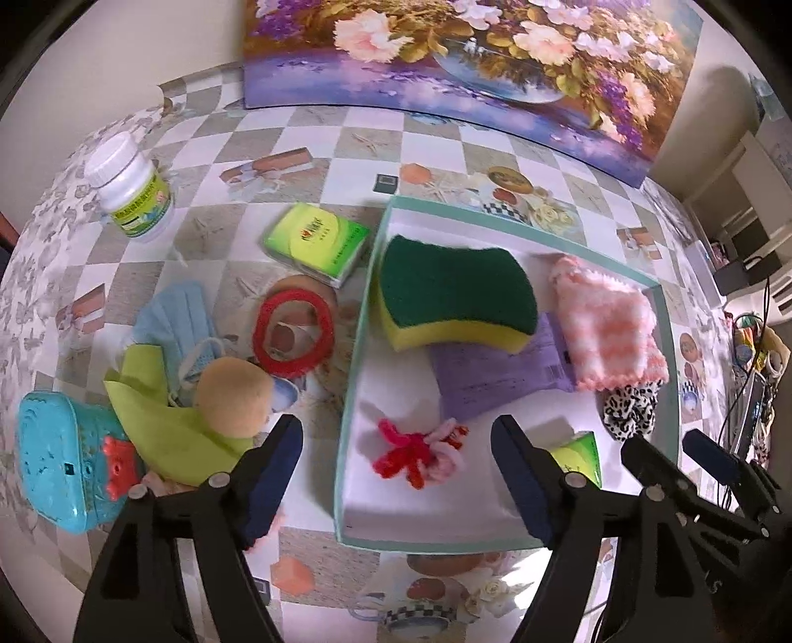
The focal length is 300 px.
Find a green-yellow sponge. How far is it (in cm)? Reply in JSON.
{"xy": [456, 292], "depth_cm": 17.4}
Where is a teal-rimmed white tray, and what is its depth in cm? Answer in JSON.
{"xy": [393, 381], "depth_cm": 19.5}
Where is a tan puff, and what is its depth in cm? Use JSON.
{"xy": [233, 391], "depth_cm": 16.1}
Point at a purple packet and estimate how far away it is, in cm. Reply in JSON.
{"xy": [495, 381], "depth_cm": 18.2}
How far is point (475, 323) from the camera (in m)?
0.171
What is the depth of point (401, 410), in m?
0.190
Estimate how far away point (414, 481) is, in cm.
16.3
